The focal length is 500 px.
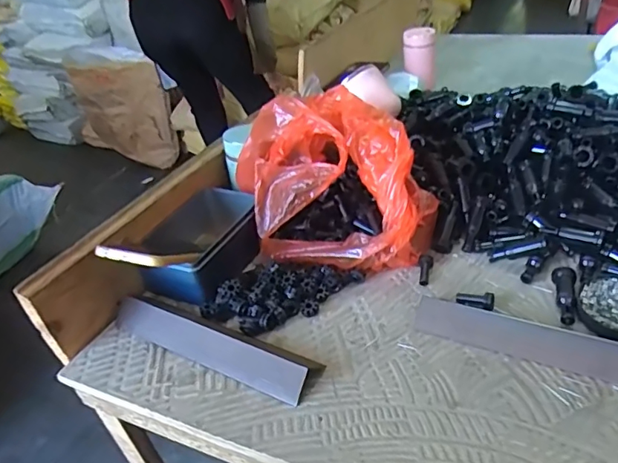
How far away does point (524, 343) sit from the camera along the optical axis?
459 mm

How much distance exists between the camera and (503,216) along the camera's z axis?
2.021 ft

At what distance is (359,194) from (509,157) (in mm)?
199

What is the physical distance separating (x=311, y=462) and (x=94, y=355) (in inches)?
10.67

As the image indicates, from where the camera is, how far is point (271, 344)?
51.9 centimetres

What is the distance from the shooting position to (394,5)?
1266mm

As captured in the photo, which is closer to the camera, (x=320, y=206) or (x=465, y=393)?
(x=465, y=393)

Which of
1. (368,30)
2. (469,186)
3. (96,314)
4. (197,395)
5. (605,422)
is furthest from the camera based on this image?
(368,30)

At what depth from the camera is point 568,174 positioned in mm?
578

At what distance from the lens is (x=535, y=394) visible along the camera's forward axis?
0.422 m

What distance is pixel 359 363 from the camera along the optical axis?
480 mm

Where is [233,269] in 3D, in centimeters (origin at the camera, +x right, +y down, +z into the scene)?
(-9.0, 4.6, 61.3)

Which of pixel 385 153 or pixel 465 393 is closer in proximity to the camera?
pixel 465 393

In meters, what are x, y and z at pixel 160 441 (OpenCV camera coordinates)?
(-0.371, 0.528, 1.293)

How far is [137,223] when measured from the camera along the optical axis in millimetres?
589

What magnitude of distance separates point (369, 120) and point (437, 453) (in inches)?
15.47

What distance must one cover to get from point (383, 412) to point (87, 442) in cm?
126.4

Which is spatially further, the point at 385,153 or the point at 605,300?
the point at 385,153

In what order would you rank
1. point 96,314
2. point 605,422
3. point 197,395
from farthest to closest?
1. point 96,314
2. point 197,395
3. point 605,422

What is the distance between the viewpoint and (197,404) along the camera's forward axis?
1.536ft

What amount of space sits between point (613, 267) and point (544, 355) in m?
0.157

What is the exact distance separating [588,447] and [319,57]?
28.43 inches

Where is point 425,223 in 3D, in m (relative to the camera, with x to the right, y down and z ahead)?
(0.138, -0.009, 0.590)
